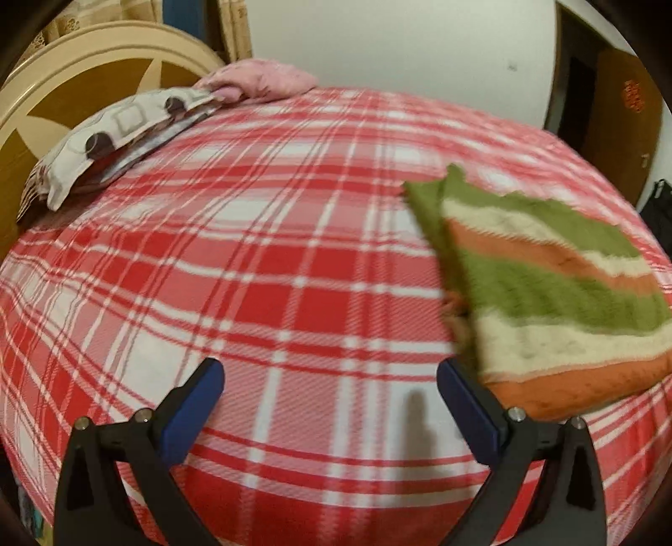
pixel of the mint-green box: no mint-green box visible
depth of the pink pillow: 65 cm
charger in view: no
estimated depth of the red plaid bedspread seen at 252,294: 17 cm
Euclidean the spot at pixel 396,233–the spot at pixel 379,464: 17 cm
